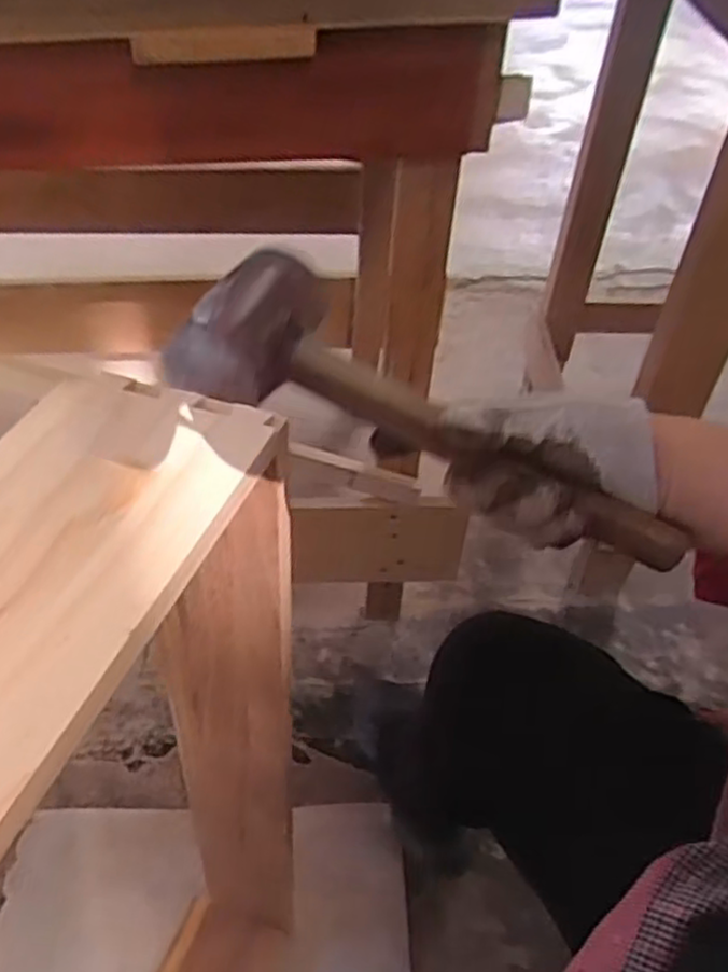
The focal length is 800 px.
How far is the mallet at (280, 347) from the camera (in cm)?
44.6
